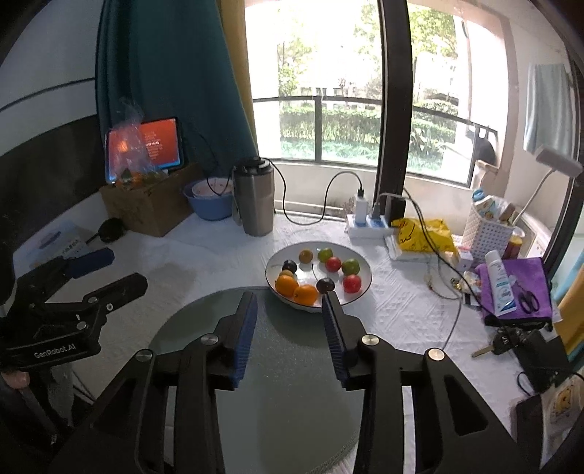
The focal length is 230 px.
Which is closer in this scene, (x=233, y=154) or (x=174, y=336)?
(x=174, y=336)

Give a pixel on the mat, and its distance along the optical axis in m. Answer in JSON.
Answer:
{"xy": [285, 382], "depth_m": 0.231}

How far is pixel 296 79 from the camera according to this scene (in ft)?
5.023

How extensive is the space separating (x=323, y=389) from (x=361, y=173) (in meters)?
1.914

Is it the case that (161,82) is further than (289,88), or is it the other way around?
(289,88)

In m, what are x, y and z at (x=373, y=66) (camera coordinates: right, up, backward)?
(0.645, 1.298, -1.240)

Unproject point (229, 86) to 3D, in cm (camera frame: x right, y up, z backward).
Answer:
(-13.0, 33.2, -40.1)

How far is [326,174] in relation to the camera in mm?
1967

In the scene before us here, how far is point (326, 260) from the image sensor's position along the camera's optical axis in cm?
41.4

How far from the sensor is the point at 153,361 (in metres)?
0.060

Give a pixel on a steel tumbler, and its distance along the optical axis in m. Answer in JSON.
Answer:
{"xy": [253, 198], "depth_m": 0.470}

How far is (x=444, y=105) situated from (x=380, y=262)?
78.21 inches

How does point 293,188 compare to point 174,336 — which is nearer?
point 174,336

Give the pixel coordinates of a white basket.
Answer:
(487, 227)

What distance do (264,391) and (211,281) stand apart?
0.230 m

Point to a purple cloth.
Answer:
(515, 287)

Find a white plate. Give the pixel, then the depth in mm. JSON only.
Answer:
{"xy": [357, 258], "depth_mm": 400}

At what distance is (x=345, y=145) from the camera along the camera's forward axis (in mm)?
1867

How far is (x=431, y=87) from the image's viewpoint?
134.1 cm

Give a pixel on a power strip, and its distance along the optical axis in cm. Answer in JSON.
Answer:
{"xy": [370, 222], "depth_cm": 51.0}

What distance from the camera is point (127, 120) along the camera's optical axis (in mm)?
456

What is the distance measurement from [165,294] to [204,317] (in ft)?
0.340

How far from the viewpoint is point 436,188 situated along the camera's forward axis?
66.64 inches
